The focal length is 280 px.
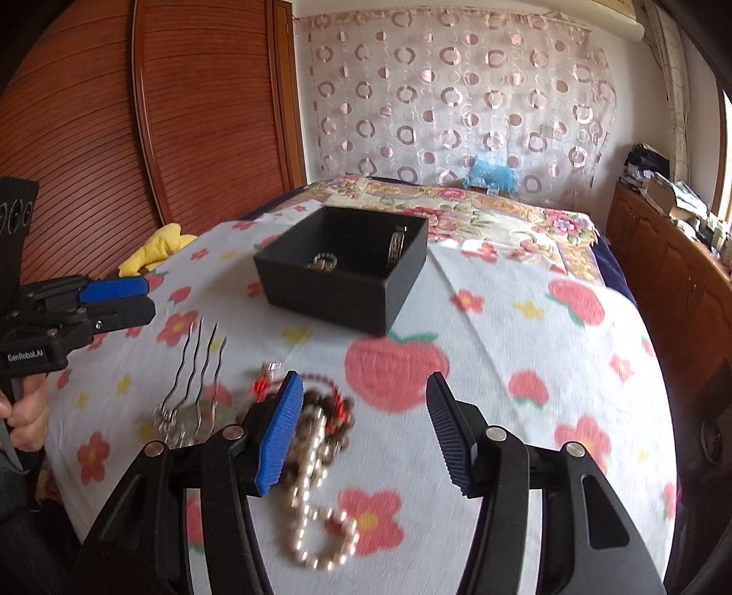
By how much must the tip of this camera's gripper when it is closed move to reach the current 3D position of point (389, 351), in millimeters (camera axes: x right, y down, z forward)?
(18, -3, 90)

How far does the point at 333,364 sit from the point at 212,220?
1011mm

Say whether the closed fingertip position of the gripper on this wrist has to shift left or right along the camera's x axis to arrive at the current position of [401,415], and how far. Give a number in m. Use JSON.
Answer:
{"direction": "right", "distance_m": 0.023}

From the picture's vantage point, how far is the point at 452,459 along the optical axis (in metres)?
0.078

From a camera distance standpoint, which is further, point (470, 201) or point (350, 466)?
point (470, 201)

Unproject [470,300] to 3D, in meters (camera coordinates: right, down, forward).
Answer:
(0.101, -0.007, 0.259)

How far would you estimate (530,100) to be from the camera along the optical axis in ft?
4.024

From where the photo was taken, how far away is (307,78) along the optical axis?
1.651 metres

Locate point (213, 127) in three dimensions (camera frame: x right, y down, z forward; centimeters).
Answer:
(-57.4, -68.8, 79.3)

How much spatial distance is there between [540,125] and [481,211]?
1048 millimetres

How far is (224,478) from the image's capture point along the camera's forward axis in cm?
5.6

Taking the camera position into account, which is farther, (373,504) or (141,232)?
(141,232)

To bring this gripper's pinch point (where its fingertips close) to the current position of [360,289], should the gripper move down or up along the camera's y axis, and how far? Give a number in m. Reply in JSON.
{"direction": "up", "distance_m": 0.050}

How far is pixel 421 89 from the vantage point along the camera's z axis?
1.483 metres

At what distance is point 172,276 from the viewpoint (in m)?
0.338

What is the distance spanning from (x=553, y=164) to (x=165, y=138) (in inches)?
84.30

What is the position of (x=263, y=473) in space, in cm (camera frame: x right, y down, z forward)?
(-2.8, 4.6, 6.5)

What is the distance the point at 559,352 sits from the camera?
20.1 centimetres

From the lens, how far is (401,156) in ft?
6.145

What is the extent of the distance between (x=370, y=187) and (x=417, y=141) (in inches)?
31.83

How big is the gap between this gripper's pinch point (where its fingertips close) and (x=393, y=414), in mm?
61

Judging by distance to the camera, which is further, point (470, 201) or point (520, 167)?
point (520, 167)

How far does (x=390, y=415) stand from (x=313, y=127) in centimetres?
238.2

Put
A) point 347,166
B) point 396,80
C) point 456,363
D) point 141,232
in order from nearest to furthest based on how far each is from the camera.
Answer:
point 456,363 < point 141,232 < point 396,80 < point 347,166

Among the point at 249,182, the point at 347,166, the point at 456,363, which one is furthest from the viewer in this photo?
the point at 347,166

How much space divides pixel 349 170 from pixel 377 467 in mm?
2296

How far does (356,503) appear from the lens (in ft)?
0.435
